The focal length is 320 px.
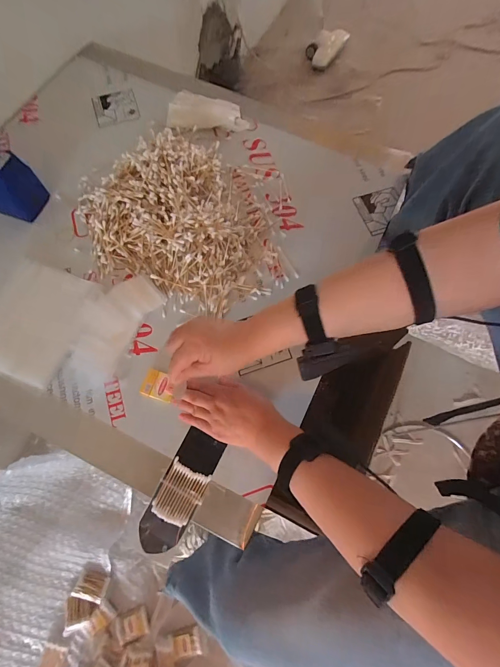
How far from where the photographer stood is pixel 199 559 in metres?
0.57

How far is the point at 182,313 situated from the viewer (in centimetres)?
52.9

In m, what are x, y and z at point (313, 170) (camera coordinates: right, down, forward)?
(0.119, -0.305, 0.663)

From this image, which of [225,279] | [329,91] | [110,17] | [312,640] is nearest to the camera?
[312,640]

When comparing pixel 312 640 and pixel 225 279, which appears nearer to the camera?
pixel 312 640

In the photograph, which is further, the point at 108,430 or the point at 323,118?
the point at 323,118

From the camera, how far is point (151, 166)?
56.4 cm

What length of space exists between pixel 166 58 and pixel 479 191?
1.29 meters

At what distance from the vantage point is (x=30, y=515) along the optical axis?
75.4cm

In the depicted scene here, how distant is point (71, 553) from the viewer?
0.72m

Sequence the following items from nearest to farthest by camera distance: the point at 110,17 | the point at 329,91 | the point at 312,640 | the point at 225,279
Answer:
the point at 312,640 → the point at 225,279 → the point at 110,17 → the point at 329,91

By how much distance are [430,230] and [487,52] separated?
189.5 centimetres

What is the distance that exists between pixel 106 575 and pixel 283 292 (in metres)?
0.81

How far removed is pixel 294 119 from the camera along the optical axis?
143.9cm

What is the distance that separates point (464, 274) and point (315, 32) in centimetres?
159.3

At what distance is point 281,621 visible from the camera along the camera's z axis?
318 millimetres

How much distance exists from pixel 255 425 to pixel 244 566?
0.611 ft

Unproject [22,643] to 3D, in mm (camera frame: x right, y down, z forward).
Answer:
(-539, 730, 641)

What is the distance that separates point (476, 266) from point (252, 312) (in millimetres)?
310

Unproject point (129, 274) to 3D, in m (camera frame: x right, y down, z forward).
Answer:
(-0.211, -0.098, 0.557)

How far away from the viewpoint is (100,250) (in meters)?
0.56

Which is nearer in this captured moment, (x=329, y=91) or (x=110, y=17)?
(x=110, y=17)

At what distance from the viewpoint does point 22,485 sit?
761mm
